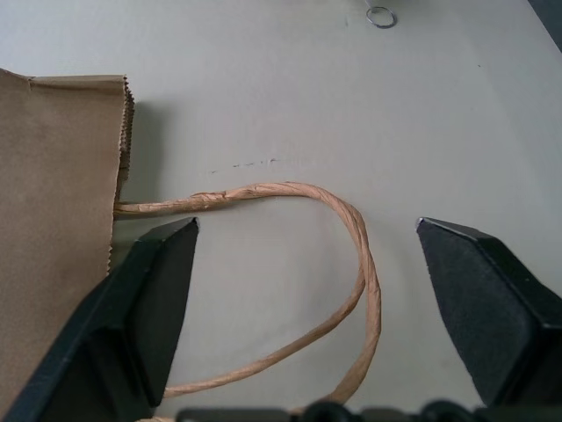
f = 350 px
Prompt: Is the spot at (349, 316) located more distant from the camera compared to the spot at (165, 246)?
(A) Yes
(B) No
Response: A

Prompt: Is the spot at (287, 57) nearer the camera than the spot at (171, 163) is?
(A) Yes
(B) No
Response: B

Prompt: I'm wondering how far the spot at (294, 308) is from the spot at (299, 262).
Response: 1.7 centimeters

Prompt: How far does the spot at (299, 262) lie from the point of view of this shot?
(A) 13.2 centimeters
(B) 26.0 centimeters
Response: A

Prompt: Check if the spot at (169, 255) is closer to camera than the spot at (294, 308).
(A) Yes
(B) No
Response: A

